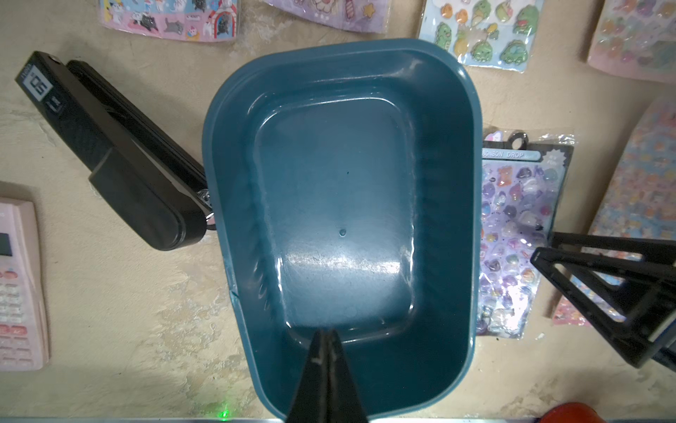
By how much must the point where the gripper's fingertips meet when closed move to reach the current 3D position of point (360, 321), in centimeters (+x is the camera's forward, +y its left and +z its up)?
(14.5, -3.4, -6.0)

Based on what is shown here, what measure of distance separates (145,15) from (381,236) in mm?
243

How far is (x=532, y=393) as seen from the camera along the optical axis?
280 mm

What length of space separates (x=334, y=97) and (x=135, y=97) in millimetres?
154

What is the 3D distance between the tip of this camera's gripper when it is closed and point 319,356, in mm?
20

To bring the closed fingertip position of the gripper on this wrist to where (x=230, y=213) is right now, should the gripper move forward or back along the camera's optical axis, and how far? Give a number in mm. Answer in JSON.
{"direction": "forward", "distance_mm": 56}

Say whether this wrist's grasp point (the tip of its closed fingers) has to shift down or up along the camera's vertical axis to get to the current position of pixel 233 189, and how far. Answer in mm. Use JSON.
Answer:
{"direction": "up", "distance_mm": 61}

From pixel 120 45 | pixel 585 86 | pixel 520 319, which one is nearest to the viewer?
pixel 120 45

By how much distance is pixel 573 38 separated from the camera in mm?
196

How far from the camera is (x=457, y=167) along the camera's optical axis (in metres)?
0.165

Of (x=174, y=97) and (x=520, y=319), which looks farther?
(x=520, y=319)

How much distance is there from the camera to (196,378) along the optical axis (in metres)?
0.244

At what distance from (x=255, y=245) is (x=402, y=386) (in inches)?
6.57

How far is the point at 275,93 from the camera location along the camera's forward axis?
0.167 m

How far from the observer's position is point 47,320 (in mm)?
216

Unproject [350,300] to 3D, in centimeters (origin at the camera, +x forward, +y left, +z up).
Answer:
(23.4, -2.3, -8.8)

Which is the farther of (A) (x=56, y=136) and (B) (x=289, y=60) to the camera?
(A) (x=56, y=136)

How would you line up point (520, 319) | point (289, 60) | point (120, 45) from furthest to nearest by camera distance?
point (520, 319) > point (120, 45) > point (289, 60)

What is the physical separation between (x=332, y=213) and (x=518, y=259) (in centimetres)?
19.5

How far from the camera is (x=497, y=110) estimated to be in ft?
0.668

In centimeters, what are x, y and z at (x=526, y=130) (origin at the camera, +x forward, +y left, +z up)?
(21.0, -17.8, 6.2)

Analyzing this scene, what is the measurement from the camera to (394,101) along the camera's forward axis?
193 mm

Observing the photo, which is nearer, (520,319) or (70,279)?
(70,279)

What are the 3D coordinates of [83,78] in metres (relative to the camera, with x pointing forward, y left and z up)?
(0.171, 0.176, 0.087)

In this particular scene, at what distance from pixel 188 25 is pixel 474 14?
218 millimetres

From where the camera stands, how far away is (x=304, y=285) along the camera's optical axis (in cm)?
22.7

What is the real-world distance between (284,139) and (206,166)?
76 millimetres
